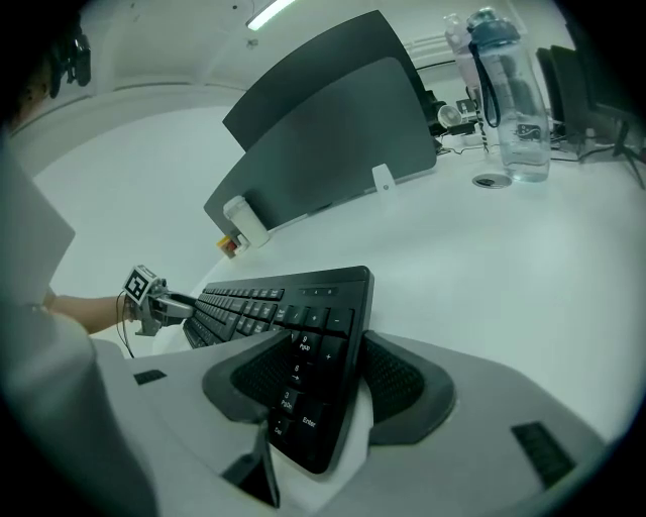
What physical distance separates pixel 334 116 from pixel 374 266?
0.31 metres

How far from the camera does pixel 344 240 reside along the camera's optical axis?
25.3 cm

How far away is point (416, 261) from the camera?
0.494 feet

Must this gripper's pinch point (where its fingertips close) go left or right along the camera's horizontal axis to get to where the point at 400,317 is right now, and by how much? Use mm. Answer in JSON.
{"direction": "right", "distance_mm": 72}

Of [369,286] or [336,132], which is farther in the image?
[336,132]

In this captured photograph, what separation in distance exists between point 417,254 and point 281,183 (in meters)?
0.39

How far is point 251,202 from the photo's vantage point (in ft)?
1.54

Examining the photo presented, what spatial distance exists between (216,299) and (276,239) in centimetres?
28.7

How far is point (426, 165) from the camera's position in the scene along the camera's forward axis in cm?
25.9

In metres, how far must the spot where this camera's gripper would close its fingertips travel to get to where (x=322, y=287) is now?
0.04

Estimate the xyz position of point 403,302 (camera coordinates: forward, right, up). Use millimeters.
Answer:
(128, 71, -39)

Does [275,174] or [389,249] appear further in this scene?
[275,174]

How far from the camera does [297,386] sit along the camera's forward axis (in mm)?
91

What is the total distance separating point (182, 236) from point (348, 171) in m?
1.17

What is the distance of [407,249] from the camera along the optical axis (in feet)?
0.55

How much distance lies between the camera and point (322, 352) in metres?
0.10

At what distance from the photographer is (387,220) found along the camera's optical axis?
23.2 centimetres

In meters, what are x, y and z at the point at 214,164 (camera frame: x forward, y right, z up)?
(1.055, -0.975, 0.844)

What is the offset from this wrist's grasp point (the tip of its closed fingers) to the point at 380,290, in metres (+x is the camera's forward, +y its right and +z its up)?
(0.044, 0.063, 0.021)

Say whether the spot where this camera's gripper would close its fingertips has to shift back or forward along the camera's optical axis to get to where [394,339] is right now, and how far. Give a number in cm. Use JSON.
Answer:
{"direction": "back", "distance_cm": 2.0}

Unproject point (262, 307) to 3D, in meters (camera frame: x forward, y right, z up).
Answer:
(0.138, -0.059, -0.046)

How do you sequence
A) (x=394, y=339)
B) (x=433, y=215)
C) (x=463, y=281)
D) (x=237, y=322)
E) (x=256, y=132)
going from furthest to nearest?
(x=256, y=132) → (x=433, y=215) → (x=237, y=322) → (x=463, y=281) → (x=394, y=339)

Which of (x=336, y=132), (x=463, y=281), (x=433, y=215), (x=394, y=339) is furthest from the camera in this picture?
(x=336, y=132)

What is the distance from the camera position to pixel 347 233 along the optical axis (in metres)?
0.27

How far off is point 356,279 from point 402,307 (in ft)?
0.17

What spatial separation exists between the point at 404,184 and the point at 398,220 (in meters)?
0.16
